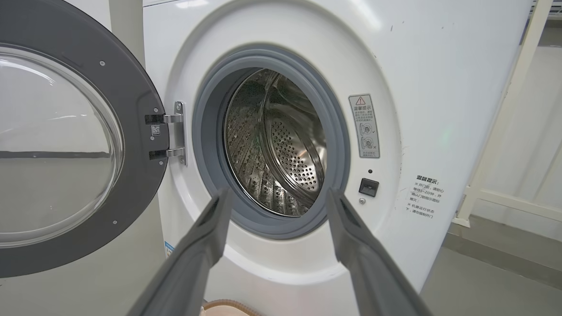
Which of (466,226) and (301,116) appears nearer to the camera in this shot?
(301,116)

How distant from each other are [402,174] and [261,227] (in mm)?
280

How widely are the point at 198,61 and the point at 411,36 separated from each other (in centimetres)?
36.6

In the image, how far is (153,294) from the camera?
57 millimetres

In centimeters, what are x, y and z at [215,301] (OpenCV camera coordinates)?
(-14.6, 32.0, 48.8)

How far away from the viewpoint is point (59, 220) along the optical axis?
405 mm

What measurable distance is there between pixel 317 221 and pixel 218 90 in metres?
0.317

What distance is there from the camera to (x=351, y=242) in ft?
0.260

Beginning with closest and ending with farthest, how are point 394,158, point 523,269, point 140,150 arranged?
point 394,158 < point 140,150 < point 523,269

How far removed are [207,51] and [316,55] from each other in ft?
0.737

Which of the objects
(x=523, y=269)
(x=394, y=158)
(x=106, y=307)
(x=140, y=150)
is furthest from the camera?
(x=523, y=269)

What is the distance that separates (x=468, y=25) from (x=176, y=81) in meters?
0.491

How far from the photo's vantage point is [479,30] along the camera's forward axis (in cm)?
23.1

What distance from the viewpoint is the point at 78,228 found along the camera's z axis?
42.3 cm

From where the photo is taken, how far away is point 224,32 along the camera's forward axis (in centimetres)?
41.4

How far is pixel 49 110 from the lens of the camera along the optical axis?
369 mm

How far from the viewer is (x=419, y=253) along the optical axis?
29.2 centimetres

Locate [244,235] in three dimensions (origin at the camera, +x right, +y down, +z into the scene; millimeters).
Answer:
(-81, 169, 492)

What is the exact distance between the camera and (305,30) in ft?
1.106

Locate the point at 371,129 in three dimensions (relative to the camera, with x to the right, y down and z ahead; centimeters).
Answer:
(11.8, -3.6, 31.6)

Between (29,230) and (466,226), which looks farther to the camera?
(466,226)

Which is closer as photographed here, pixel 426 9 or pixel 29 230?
pixel 426 9

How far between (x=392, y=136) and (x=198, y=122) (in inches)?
14.88
